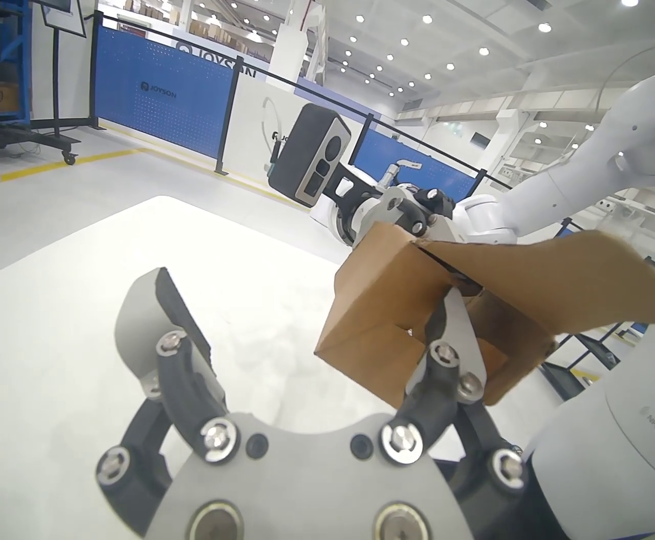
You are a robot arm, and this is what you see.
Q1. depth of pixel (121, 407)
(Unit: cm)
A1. 23 cm

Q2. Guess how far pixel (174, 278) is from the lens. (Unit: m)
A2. 0.41 m

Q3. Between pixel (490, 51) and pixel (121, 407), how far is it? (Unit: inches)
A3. 260 in

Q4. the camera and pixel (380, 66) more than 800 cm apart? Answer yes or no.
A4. no

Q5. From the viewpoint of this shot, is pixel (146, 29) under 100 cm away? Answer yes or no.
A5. no

